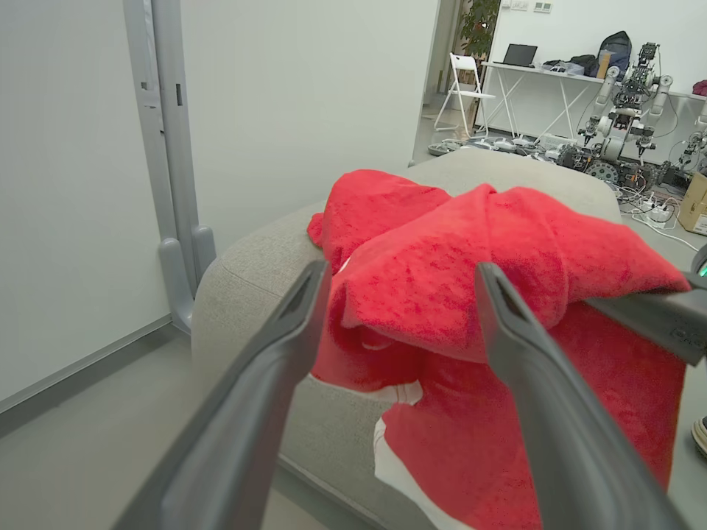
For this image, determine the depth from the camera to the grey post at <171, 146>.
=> 632 millimeters
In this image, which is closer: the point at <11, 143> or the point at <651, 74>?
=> The point at <11, 143>
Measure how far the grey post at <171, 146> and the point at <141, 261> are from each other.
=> 203 millimeters
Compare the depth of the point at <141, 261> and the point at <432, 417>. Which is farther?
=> The point at <141, 261>
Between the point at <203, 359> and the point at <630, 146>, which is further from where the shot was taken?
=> The point at <630, 146>
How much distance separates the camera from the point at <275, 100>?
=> 763 millimeters
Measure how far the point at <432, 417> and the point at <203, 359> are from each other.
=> 396 millimeters
